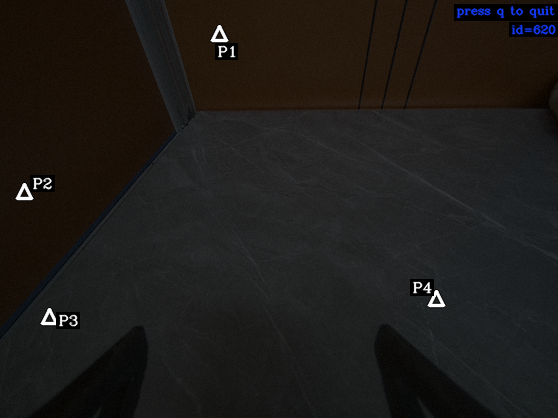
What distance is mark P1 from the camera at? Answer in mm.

approx. 376 mm

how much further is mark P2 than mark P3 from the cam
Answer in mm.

approx. 48 mm

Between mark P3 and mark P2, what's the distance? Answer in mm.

approx. 139 mm

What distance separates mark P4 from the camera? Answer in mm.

approx. 180 mm

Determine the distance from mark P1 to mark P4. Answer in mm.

approx. 440 mm

